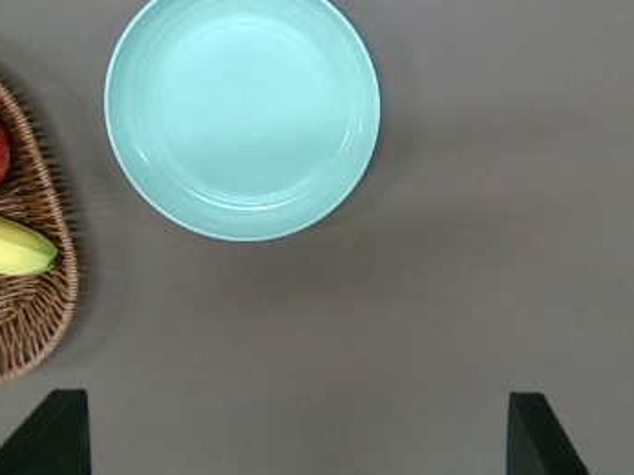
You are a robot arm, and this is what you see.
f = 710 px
Quick question: if the gripper goes left, does it move away from the pale mint-green plate seen at (240, 84)? Answer yes or no.
Answer: no
If the gripper were moved 10cm forward, would its fingertips pass beyond the pale mint-green plate seen at (240, 84)? Answer yes or no.
Answer: no
up or down in the image to move the gripper away from the pale mint-green plate seen at (240, 84)?
Answer: down
